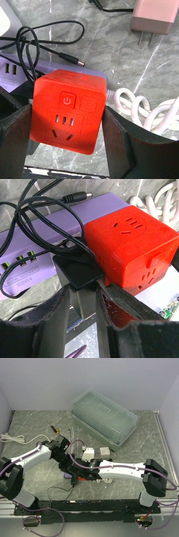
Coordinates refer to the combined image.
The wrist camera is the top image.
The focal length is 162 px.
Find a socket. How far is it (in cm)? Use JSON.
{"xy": [68, 106], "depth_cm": 13.1}
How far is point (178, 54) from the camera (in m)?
0.195
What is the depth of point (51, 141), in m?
0.141
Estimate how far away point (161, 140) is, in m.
0.068
